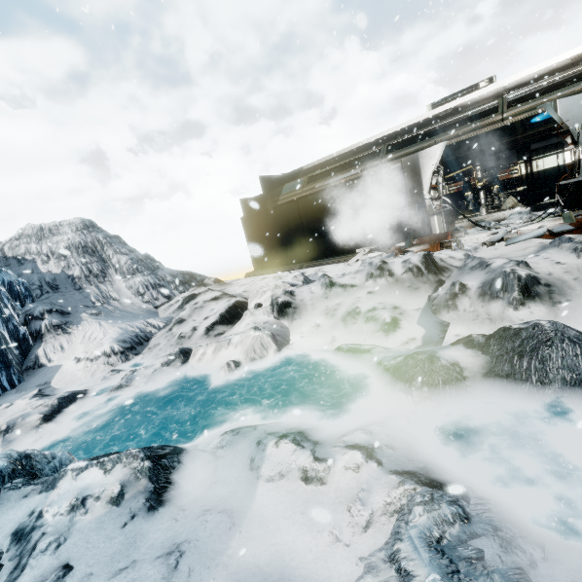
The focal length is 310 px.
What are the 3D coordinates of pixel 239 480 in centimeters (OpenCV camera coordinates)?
(-54, 198, 327)

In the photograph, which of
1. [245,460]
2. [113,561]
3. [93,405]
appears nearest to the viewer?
[113,561]

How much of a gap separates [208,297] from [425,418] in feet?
29.4

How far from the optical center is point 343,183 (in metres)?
11.6

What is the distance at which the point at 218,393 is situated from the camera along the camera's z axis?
236 inches

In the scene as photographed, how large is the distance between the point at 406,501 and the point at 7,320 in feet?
41.5

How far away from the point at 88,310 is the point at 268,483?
37.9 feet

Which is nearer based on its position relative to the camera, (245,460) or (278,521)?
(278,521)

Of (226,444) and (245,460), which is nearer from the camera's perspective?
(245,460)

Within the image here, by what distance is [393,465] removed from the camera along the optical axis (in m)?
2.88

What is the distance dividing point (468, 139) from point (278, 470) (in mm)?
16446

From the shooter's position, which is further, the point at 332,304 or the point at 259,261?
the point at 259,261

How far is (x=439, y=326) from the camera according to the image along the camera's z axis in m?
5.57

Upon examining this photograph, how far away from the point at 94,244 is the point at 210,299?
8.21m

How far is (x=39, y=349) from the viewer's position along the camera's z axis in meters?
9.78

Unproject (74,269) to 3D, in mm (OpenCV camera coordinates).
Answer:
(-9286, -942, 13318)

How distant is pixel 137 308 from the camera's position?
12.9m

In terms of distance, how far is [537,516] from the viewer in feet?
7.99

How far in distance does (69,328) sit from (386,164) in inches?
482

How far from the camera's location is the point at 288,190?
1412 cm

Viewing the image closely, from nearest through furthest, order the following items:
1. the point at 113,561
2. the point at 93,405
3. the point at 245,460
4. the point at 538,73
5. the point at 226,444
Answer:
the point at 113,561
the point at 245,460
the point at 226,444
the point at 93,405
the point at 538,73

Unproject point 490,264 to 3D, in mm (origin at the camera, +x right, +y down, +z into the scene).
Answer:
(3821, -516, 5991)

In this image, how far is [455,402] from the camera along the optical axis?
3787 mm
